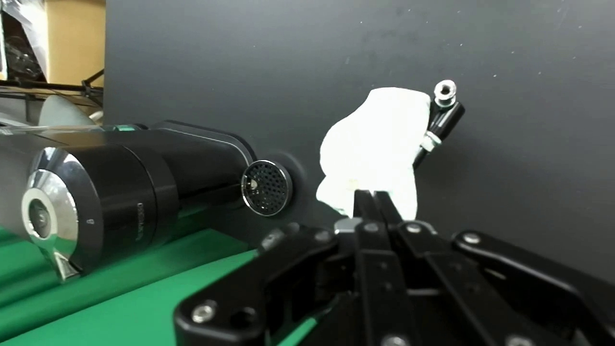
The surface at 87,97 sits 1.327m from the camera.
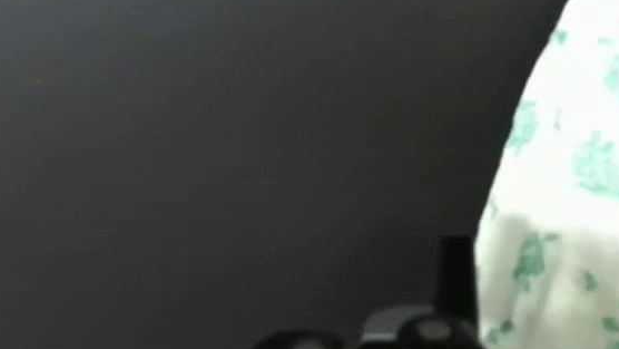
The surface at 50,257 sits 0.240m from the camera.
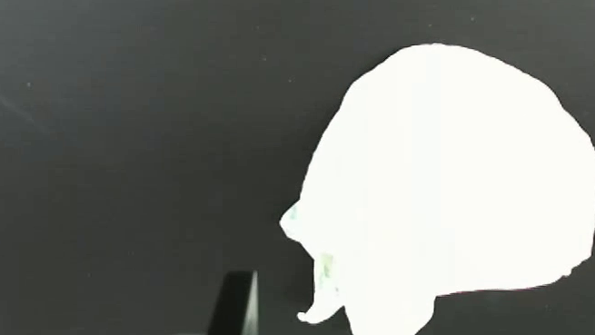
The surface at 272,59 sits 0.399m from the camera.
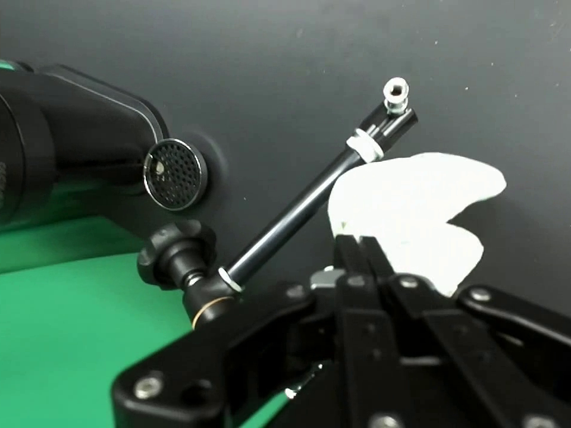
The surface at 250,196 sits 0.555m from the camera.
